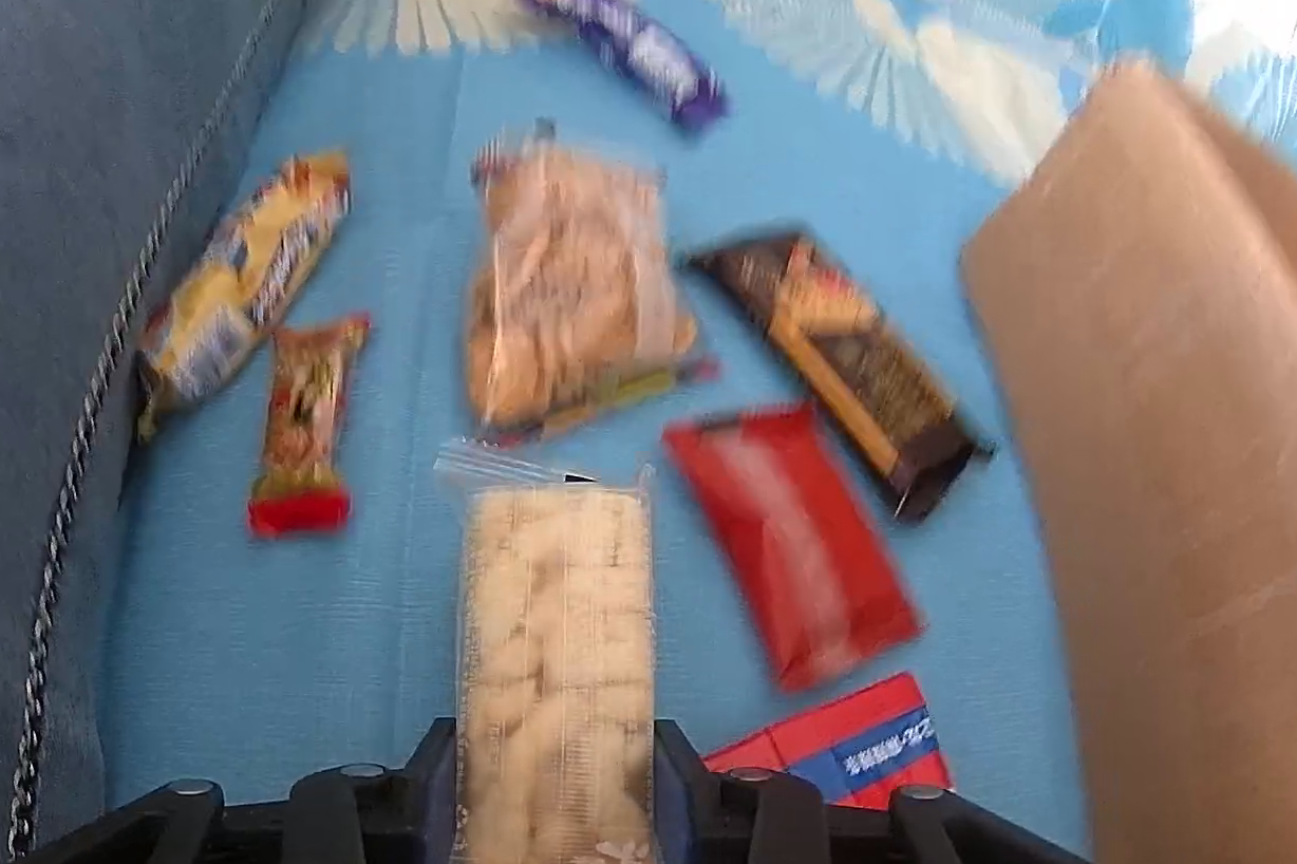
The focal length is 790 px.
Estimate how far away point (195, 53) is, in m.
0.183
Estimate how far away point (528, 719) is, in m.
0.136
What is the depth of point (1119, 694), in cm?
20.1
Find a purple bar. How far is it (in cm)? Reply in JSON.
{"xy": [638, 55], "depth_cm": 28.1}
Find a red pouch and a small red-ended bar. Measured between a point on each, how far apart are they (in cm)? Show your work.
Red pouch: pixel (795, 544), depth ≈ 20.6 cm
Small red-ended bar: pixel (303, 425), depth ≈ 19.5 cm
Difference across the image ≈ 13.4 cm
Depth difference = 20.6 - 19.5 = 1.1 cm
Total distance = sqrt(difference across the image^2 + depth difference^2) = sqrt(13.4^2 + 1.1^2) = 13.4 cm
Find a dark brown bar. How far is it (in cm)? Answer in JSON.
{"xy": [849, 361], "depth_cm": 23.3}
